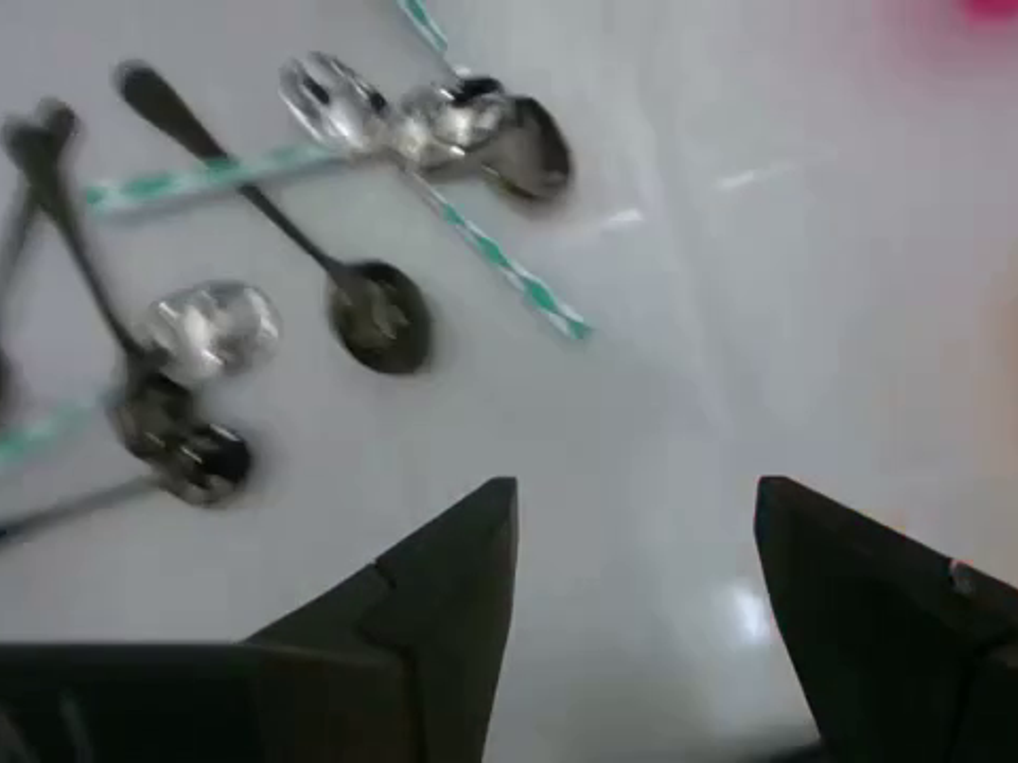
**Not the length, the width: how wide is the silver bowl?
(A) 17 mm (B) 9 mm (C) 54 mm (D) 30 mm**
(C)

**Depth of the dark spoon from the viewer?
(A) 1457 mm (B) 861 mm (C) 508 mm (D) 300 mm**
(D)

